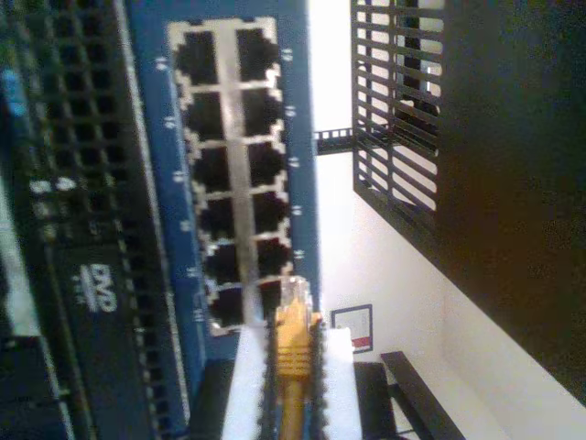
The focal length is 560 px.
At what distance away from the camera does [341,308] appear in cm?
438.6

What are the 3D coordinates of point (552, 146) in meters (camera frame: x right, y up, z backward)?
(0.129, 0.037, -0.286)

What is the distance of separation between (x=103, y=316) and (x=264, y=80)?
0.238 ft

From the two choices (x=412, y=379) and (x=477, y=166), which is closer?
(x=477, y=166)

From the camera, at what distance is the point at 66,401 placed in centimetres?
14.8

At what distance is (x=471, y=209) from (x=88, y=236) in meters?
0.293

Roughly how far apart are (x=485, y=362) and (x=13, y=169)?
423.5cm

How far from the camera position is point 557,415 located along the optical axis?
125.96 inches

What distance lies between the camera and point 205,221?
0.498 feet

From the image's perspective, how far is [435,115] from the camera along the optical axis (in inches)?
16.42

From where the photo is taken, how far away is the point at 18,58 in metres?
0.115

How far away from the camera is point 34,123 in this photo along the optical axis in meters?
0.121

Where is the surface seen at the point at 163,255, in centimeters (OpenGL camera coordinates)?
(-3.5, -0.9, -14.3)

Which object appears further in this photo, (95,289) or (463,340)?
(463,340)

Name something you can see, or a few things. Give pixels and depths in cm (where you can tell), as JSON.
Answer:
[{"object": "blue switch", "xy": [307, 137], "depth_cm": 15.1}, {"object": "cable", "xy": [293, 344]}]

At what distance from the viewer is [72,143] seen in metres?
0.126

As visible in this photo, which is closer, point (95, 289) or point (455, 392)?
point (95, 289)

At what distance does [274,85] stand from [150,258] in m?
0.054
